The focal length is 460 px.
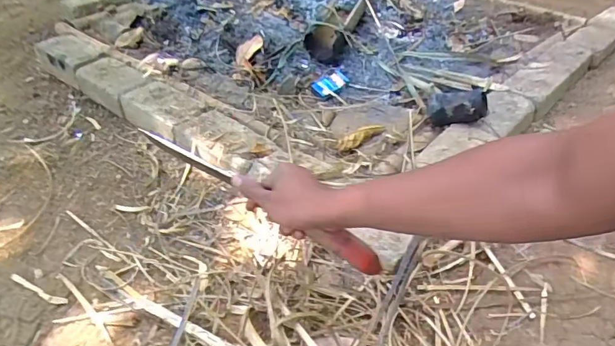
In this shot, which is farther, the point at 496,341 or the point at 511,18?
the point at 511,18

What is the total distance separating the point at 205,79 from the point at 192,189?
1.424ft

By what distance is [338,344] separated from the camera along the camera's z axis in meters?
0.568

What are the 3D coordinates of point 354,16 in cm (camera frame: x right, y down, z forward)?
(14.4, -48.3, 141.0)

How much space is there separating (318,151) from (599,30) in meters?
1.086

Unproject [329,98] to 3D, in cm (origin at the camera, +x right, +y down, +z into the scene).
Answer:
(6.0, -20.7, 125.9)

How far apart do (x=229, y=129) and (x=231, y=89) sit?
0.233 m

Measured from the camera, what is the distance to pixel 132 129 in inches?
42.55

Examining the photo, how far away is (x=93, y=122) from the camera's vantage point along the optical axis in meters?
1.152

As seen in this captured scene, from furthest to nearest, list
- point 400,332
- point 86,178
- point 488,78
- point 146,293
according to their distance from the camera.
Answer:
point 488,78, point 86,178, point 146,293, point 400,332

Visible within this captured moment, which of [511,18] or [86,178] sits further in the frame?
[511,18]

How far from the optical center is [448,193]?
0.405 m

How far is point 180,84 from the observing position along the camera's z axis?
1.174 m

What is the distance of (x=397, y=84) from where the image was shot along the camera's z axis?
1257 mm

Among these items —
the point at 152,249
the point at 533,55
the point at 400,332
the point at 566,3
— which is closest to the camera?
the point at 400,332

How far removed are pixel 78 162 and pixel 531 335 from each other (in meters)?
0.929

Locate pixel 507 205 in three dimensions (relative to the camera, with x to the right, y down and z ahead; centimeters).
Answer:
(16.7, 2.7, 38.0)

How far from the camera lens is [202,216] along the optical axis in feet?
2.717

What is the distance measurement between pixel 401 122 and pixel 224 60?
714 mm

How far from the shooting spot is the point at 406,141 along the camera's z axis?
0.940m

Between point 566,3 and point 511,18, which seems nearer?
point 511,18

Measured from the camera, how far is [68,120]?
3.750ft

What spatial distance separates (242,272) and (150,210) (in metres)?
0.266
